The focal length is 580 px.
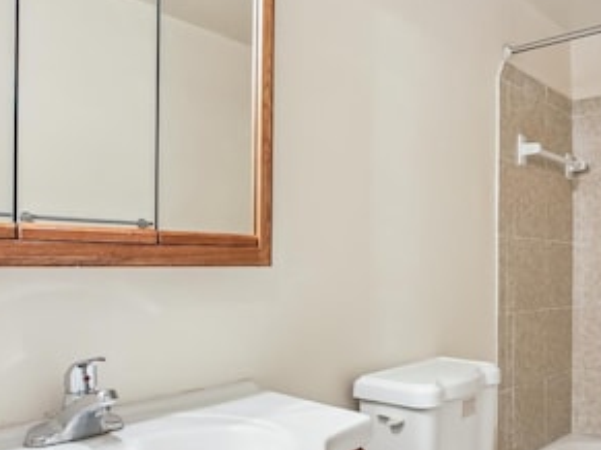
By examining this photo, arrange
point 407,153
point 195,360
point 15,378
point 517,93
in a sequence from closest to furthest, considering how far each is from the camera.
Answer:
point 15,378 → point 195,360 → point 407,153 → point 517,93

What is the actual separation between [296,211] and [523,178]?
121cm

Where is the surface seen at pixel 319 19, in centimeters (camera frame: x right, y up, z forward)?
(6, 53, 154)

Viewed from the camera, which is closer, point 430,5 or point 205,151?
point 205,151

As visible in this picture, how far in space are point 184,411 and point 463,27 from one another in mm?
1592

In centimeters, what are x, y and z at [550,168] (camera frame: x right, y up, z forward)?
(110, 25, 243)

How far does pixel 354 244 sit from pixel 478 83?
35.1 inches

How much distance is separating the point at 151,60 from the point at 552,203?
73.1 inches

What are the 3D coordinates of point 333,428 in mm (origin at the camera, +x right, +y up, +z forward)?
(63, -365, 1015)

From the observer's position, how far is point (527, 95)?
2.32 m

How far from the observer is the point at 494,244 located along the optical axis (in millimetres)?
2122

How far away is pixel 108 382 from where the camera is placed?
1.13 meters

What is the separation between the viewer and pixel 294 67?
148 cm

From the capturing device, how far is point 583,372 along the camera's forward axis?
2.47 m

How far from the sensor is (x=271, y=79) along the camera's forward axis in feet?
4.44

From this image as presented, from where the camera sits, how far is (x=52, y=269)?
108 cm

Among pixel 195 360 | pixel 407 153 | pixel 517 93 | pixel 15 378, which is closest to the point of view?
pixel 15 378

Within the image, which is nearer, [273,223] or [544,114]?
[273,223]

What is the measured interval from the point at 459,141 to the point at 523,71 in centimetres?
60

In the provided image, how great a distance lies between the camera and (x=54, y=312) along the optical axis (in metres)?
1.08

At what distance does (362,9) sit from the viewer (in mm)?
1658

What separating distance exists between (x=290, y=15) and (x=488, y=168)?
100 cm

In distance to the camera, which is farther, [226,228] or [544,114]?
[544,114]
